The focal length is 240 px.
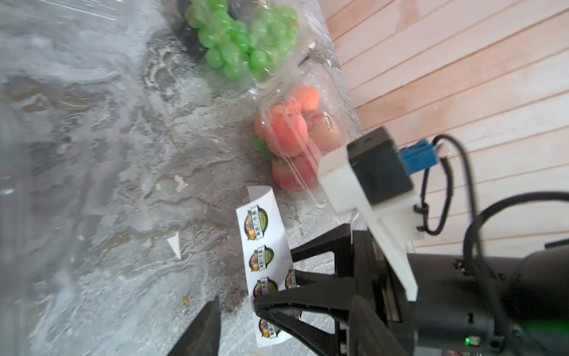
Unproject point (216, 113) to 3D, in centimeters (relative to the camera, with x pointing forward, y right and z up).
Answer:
(25.8, -7.3, 6.5)

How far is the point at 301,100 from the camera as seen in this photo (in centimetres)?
31.3

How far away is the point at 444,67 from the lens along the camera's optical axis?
0.552 metres

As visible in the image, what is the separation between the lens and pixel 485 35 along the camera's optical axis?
503mm

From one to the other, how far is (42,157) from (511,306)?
296mm

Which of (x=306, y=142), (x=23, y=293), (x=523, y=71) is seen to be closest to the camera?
(x=23, y=293)

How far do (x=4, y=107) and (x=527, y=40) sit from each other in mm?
757

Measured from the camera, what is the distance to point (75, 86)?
6.64 inches

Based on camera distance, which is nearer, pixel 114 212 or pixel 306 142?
pixel 114 212

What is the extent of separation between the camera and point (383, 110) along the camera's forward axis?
0.643m

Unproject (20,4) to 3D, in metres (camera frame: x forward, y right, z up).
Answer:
(0.155, -0.171, 0.106)

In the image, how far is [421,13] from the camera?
1.785ft

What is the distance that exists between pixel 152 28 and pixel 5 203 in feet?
0.563

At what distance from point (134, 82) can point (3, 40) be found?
0.235 feet

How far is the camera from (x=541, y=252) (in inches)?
6.03

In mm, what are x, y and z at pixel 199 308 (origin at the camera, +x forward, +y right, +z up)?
(202, -69, -99)

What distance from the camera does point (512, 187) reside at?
55.9cm

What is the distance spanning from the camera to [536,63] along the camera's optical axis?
47.9 cm

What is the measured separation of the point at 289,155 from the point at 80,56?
18.0 centimetres

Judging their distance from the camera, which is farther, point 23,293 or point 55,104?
point 55,104

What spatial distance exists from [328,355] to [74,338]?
0.512ft

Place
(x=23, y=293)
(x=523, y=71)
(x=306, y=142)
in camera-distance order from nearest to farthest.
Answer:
(x=23, y=293), (x=306, y=142), (x=523, y=71)

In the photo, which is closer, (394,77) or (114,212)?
(114,212)
